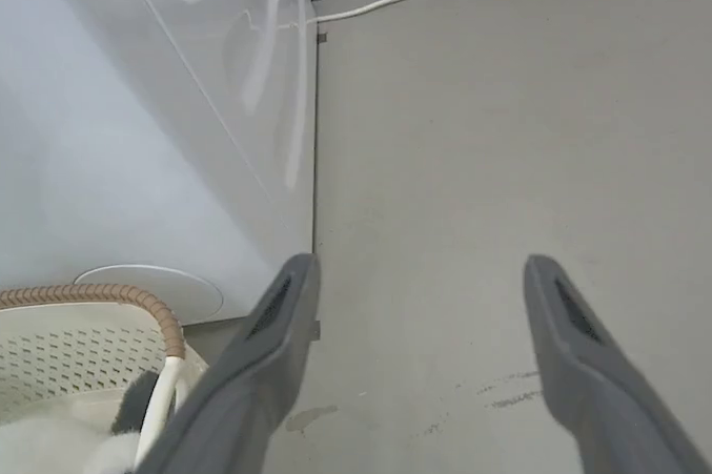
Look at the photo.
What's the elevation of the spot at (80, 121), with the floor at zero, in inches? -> 10.7 in
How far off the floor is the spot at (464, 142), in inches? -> 0.0 in
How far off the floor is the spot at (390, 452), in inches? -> 0.0 in
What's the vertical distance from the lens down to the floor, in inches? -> 16.9 in
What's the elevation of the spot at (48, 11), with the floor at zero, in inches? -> 13.0 in
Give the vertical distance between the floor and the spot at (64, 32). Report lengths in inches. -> 12.5 in
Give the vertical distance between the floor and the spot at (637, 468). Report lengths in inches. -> 13.9 in
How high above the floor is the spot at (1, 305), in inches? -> 5.9 in
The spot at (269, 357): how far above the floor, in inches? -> 14.0 in
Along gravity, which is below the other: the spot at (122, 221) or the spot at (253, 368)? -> the spot at (122, 221)
